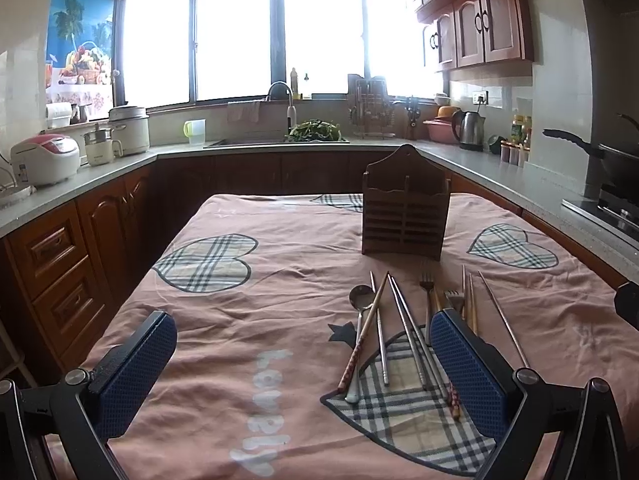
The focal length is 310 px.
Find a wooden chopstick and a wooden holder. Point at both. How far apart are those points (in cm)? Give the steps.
Wooden chopstick: pixel (372, 310), depth ~ 36.0 cm
Wooden holder: pixel (406, 191), depth ~ 47.1 cm
Difference across the image ~ 17.6 cm
Depth difference = 47.1 - 36.0 = 11.1 cm
Straight-line distance = sqrt(difference across the image**2 + depth difference**2) = sqrt(17.6**2 + 11.1**2) = 20.8 cm
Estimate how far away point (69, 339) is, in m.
0.817
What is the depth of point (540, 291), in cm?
36.4
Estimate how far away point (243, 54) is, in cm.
206.1
